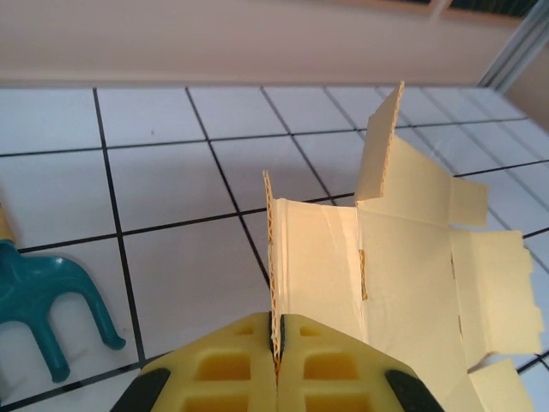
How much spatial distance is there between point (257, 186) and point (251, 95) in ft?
0.518

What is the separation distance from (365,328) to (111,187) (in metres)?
0.243

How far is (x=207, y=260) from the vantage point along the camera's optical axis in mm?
266

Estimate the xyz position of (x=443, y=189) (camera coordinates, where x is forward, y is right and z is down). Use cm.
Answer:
(21.5, 10.9, -1.2)

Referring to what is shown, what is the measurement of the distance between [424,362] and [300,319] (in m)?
0.125

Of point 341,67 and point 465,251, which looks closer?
point 465,251

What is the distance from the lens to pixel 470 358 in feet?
0.740

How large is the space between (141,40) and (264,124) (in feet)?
0.548

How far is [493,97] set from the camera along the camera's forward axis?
0.637m

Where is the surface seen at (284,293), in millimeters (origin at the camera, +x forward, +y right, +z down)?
(105, 4, 27)

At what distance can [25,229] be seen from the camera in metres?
0.246

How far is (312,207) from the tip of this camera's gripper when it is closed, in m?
0.045

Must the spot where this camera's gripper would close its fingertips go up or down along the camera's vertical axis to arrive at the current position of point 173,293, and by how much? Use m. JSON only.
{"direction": "down", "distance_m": 0.027}

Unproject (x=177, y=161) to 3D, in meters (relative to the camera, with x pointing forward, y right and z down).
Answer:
(0.327, -0.091, -0.044)

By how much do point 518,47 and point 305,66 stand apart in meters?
0.453

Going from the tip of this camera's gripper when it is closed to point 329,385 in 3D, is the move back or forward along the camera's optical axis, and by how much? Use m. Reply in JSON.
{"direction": "back", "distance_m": 0.035}

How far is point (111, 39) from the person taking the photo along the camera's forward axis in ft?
1.209

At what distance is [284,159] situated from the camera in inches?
14.47

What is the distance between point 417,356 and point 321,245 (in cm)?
9.6

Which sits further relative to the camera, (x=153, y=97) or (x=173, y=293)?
(x=153, y=97)

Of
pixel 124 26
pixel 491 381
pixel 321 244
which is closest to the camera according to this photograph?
pixel 321 244

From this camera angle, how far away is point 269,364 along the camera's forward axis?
65mm

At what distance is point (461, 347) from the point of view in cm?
21.7

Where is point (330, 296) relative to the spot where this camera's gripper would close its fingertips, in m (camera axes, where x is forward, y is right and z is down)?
(0.025, 0.019, -0.003)

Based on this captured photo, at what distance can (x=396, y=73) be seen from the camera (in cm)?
57.8

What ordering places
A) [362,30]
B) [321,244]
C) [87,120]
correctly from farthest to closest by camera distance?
[362,30]
[87,120]
[321,244]

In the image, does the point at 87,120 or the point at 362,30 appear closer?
the point at 87,120
